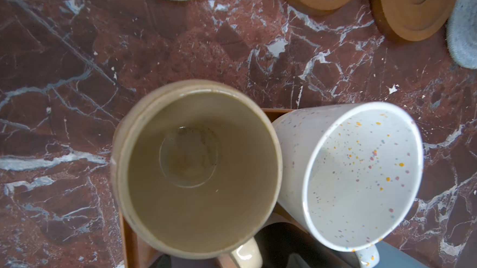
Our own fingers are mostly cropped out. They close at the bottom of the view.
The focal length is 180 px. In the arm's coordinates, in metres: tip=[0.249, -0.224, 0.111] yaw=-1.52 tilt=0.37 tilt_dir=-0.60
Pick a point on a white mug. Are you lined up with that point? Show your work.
White mug: pixel (361, 179)
Spot straight below the gripper: (204, 194)
Error right in the image ≈ 0.113 m
Error up in the image ≈ 0.029 m
Image right, in the arm's axes = (cos(yaw), sin(yaw)) = (cos(-1.52), sin(-1.52)) = (0.051, -0.999)
Image up, in the arm's axes = (-sin(yaw), cos(yaw)) = (0.999, 0.051)
Move = error right * image right + error up * image up = 0.113 * (0.051, -0.999) + 0.029 * (0.999, 0.051) = (0.035, -0.111) m
Goal = tip + move = (0.249, -0.224) + (0.035, -0.111) = (0.284, -0.335) m
Distance to move = sqrt(0.035^2 + (-0.111)^2) = 0.116 m
Lined up (within 0.02 m)? 0.116 >= 0.02, so no
